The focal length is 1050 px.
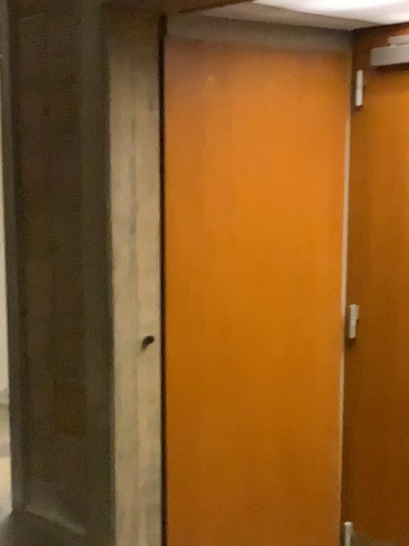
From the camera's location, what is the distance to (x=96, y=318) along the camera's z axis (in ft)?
12.1

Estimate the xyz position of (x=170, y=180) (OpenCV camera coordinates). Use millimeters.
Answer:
(-120, -323, 3755)

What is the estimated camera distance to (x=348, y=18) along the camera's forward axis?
3.68 meters

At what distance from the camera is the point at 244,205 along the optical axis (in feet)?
12.8

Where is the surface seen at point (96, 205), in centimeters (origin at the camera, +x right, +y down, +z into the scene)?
(-37, -23, 367)

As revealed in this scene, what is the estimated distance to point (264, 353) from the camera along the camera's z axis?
13.0ft

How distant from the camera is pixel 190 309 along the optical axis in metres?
3.81

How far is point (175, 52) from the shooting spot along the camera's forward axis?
3.72 meters

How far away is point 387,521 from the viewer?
13.1 ft

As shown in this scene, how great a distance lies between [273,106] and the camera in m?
3.92

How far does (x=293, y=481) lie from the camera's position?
4.10 m

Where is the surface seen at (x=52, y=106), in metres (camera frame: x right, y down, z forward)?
(-0.63, -0.68, 4.44)
